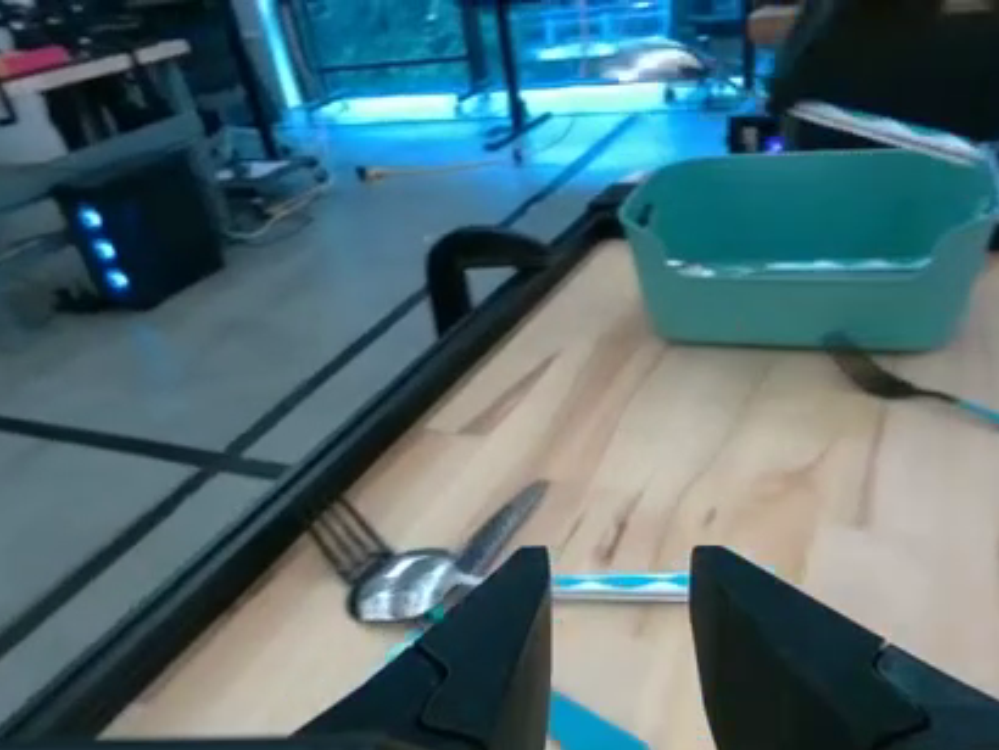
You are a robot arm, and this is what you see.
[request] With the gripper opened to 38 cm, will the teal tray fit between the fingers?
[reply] yes
